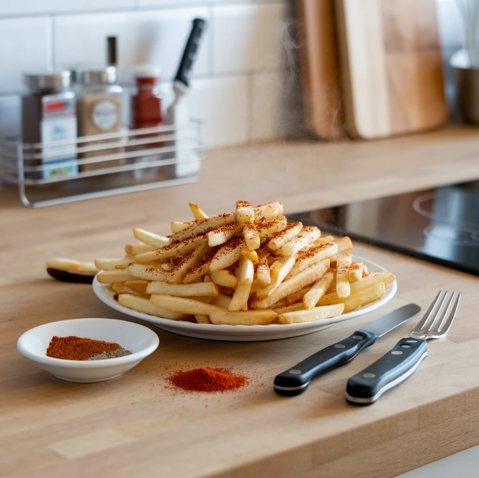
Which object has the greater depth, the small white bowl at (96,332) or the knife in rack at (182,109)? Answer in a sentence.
Of the small white bowl at (96,332) and the knife in rack at (182,109), the one with the larger depth is the knife in rack.

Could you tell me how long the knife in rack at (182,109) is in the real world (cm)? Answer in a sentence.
The longest measurement of the knife in rack at (182,109) is around 22.3 cm.

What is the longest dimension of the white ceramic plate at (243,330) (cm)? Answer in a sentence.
End to end, the white ceramic plate at (243,330) spans about 24.1 cm.

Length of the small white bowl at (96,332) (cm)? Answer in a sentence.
End to end, the small white bowl at (96,332) spans about 10.9 cm.

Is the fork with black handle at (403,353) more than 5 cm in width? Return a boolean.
False

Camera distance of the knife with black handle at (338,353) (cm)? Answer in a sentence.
The knife with black handle at (338,353) is at a depth of 92.8 cm.

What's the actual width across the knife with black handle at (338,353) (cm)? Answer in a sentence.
The span of the knife with black handle at (338,353) from edge to edge is 1.8 cm.

